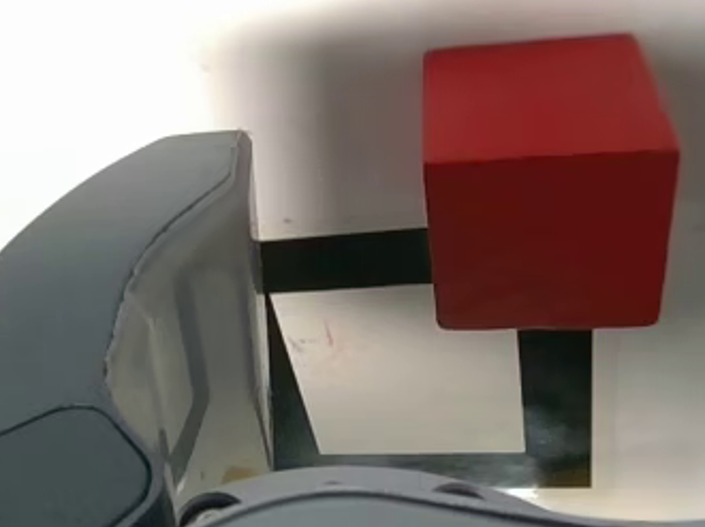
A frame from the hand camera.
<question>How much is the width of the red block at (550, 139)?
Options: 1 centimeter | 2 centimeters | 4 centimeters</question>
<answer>4 centimeters</answer>
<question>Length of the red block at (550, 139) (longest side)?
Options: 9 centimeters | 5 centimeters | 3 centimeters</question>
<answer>5 centimeters</answer>
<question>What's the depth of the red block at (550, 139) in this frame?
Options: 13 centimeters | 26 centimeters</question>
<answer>13 centimeters</answer>
